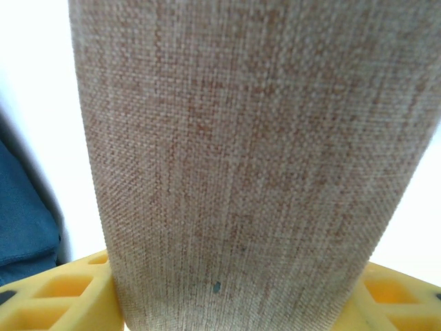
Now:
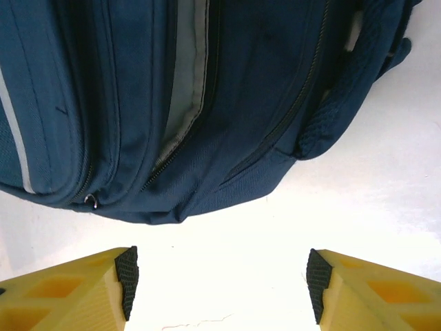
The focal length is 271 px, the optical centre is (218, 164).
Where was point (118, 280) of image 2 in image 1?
on the gripper
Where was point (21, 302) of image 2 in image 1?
on the gripper
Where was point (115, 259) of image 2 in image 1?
on the gripper
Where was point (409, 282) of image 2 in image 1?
on the gripper
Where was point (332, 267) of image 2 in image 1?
on the gripper
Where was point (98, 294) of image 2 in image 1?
on the gripper
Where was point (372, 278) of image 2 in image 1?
on the gripper
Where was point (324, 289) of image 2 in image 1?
on the gripper
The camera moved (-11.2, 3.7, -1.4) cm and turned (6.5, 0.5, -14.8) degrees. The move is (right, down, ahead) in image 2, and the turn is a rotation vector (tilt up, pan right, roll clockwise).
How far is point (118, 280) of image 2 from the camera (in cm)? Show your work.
In image 1: it moves with the camera, so can't triangulate
Estimated depth ≈ 8.0 cm
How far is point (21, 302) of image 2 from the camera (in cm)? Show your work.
In image 1: it moves with the camera, so can't triangulate
Estimated depth ≈ 5.9 cm
